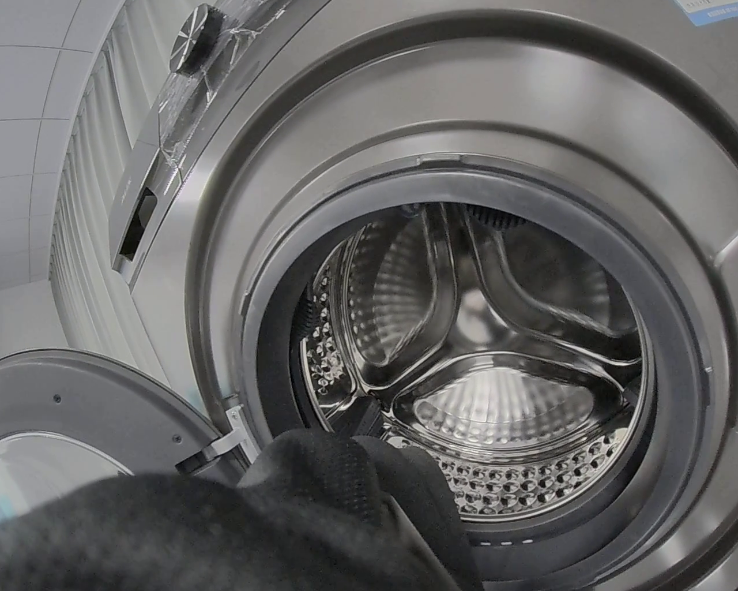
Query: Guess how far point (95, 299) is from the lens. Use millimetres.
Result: approximately 1638 mm
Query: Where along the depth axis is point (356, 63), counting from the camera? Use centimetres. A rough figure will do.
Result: approximately 14 cm
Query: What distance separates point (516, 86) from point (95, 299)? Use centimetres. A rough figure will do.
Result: approximately 251 cm
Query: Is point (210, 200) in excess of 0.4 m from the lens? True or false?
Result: false
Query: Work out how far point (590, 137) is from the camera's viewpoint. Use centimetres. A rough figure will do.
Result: approximately 11 cm
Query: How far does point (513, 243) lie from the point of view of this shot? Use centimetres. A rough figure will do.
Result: approximately 39 cm
